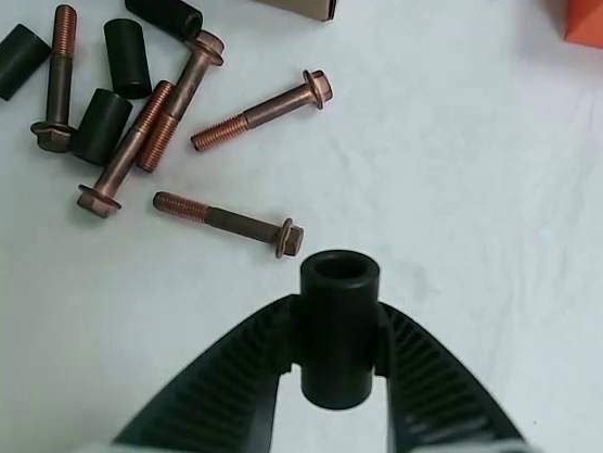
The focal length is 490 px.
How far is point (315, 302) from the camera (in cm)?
12.8
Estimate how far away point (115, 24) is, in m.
0.237
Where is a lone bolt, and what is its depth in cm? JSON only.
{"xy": [226, 224], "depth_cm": 23.7}
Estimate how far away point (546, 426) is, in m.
0.250
